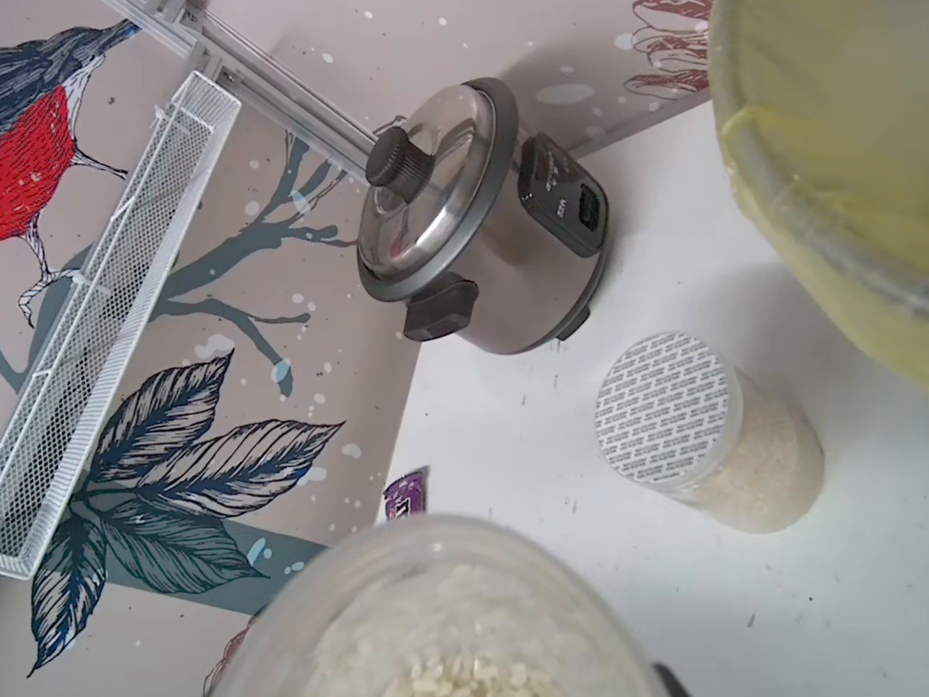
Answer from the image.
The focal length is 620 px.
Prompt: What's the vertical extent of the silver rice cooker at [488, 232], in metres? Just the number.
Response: 0.217

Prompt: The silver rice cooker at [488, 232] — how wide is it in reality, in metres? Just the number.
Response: 0.233

